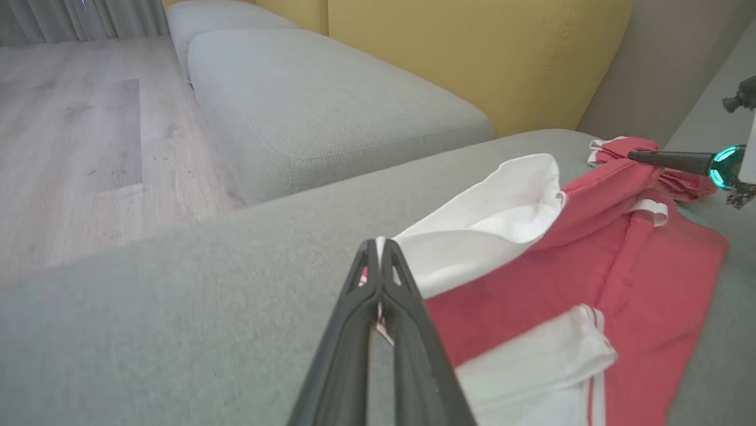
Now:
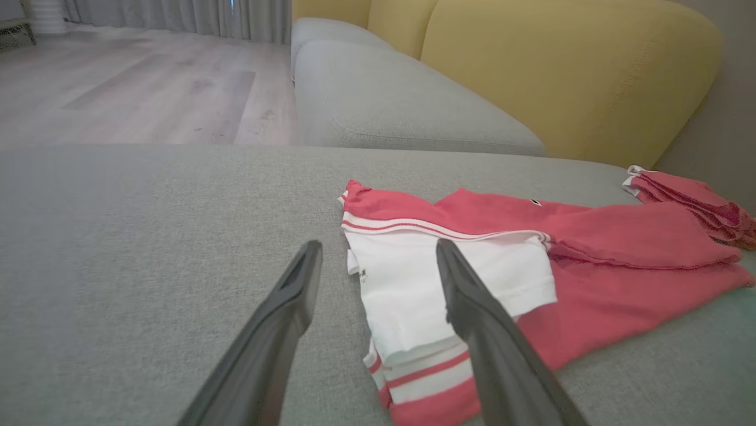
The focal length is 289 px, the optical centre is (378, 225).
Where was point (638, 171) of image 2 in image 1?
[599, 145]
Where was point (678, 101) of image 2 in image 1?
[601, 51]
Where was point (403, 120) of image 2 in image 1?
[351, 130]
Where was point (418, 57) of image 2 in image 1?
[326, 32]
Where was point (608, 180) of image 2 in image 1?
[574, 158]
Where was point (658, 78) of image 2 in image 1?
[585, 34]
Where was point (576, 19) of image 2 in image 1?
out of view
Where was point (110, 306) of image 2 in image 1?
out of view
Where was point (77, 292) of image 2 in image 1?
out of view
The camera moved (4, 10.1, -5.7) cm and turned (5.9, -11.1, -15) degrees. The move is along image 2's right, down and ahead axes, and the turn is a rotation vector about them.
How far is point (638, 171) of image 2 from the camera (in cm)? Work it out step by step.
In image 1: (599, 145)
Lens distortion: too large to triangulate
Depth by eye ≈ 41.8 cm
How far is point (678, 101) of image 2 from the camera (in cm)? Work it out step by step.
In image 1: (601, 51)
Lens distortion: too large to triangulate
Depth by eye ≈ 62.5 cm
